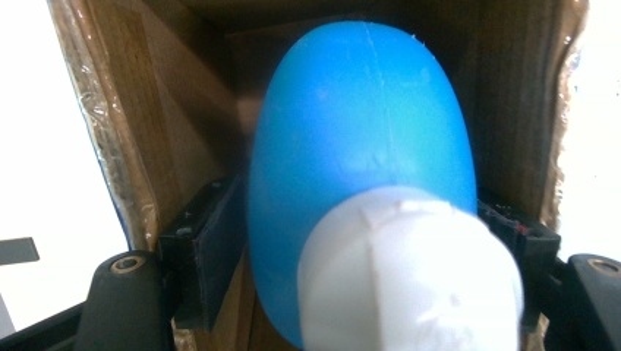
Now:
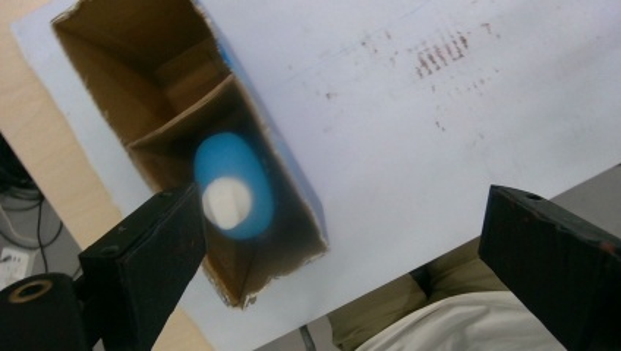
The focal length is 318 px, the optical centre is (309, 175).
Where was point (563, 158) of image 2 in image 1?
out of view
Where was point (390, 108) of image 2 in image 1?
hidden
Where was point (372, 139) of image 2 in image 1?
hidden
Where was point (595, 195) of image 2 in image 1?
hidden
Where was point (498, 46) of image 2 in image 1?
out of view
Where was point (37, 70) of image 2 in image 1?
out of view
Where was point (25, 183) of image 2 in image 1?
out of view
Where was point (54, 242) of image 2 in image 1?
out of view
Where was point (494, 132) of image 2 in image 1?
out of view
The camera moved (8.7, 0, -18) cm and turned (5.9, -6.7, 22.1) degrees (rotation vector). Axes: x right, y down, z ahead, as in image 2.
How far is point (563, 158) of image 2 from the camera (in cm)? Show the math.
Match in image 1: out of view, so can't triangulate
Depth ≈ 43.3 cm
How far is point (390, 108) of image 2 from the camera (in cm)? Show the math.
Match in image 1: hidden, so can't triangulate
Depth ≈ 41.4 cm
